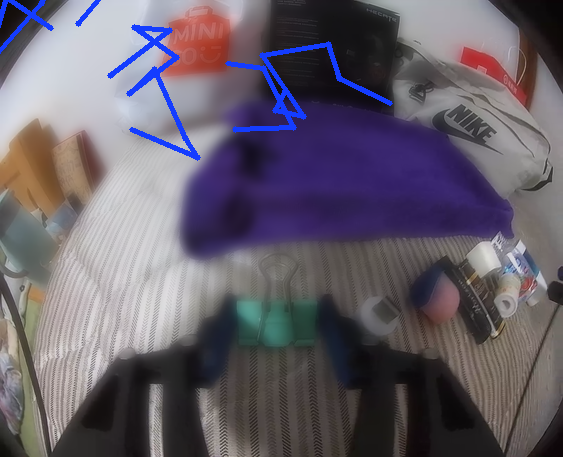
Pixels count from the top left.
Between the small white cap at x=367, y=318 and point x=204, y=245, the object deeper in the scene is point x=204, y=245.
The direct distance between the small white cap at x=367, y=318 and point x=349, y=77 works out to 36cm.
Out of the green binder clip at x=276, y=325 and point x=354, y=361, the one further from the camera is the green binder clip at x=276, y=325.
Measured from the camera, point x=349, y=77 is 26cm away.
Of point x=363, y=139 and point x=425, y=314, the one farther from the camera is point x=363, y=139.
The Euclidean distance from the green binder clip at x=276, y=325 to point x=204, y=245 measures 7cm.
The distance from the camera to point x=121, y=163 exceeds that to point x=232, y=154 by 8cm.
